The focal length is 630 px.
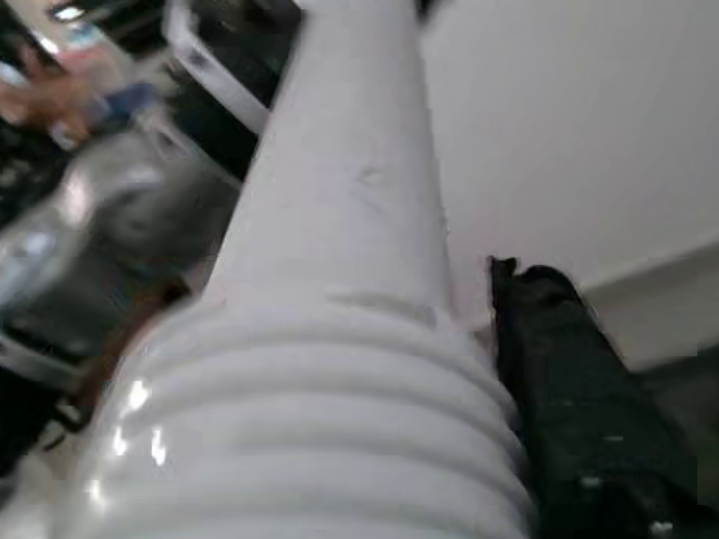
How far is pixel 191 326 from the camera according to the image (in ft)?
0.278

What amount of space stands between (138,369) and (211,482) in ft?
0.083

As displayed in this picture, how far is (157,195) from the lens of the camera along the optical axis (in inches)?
9.67

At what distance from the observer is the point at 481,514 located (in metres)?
0.063

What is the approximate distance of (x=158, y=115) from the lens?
0.793 feet

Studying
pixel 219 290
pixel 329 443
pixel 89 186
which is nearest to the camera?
pixel 329 443

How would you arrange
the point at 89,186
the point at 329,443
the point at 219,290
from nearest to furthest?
the point at 329,443
the point at 219,290
the point at 89,186

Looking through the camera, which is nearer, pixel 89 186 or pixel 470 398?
pixel 470 398

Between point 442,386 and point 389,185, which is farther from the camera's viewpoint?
point 389,185

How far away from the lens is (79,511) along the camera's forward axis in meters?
0.073

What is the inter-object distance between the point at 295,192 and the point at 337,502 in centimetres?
7.1

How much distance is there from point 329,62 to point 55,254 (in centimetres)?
14.0

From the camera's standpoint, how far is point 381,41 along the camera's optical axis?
0.192 meters

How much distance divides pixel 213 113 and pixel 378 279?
0.171m

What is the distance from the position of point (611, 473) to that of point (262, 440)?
3.5cm

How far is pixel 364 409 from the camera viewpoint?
0.069m

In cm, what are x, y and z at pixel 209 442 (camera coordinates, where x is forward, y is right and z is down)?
(6.8, -1.5, 1.8)

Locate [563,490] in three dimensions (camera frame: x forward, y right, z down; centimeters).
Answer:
(6.4, 2.1, 2.2)

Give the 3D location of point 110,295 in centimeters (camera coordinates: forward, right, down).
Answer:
(26.0, -9.9, 1.0)

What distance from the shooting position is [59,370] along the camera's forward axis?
0.269 meters

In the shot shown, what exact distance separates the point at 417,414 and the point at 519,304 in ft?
0.126

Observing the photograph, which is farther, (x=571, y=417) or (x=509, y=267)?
(x=509, y=267)

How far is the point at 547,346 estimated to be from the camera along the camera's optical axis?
0.287ft
